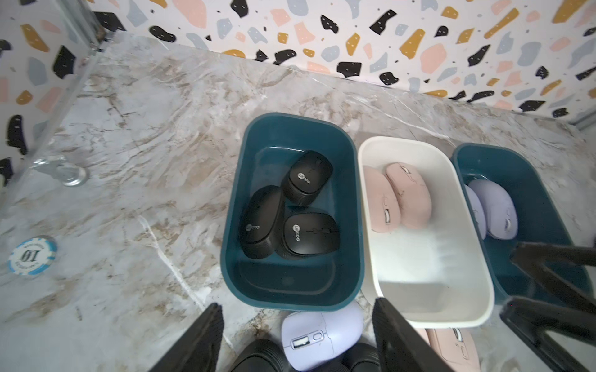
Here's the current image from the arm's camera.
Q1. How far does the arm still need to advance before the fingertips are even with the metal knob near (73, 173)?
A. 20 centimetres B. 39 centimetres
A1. A. 20 centimetres

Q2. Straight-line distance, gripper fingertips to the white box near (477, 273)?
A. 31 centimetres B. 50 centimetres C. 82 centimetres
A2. A. 31 centimetres

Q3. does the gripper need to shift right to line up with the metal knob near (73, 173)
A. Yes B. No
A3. B. No

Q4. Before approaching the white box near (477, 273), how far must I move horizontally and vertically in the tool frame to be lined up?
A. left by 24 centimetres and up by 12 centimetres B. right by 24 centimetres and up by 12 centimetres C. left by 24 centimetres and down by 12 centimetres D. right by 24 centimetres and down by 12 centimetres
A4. D. right by 24 centimetres and down by 12 centimetres

